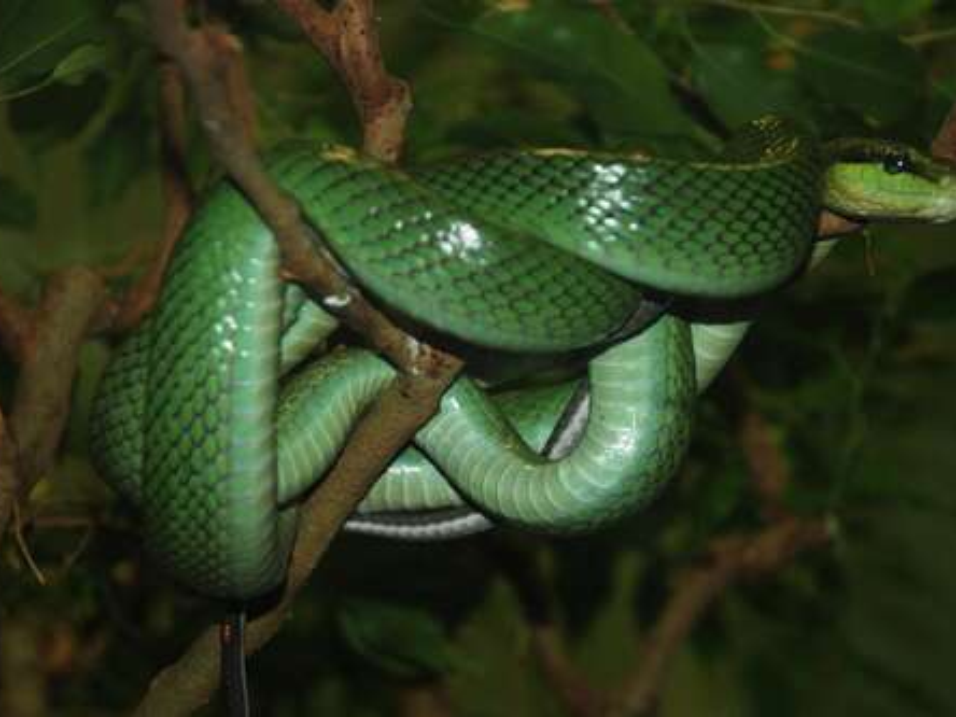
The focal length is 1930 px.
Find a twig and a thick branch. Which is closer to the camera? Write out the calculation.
Twig: pixel (171, 199), depth: about 74.1 cm
Thick branch: pixel (313, 532), depth: about 56.7 cm
Depths: 56.7 < 74.1
Closer to the camera: thick branch
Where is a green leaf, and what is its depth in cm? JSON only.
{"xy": [864, 74], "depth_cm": 65.3}
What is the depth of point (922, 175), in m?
0.589
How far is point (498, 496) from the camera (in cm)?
59.4
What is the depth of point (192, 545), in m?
0.552
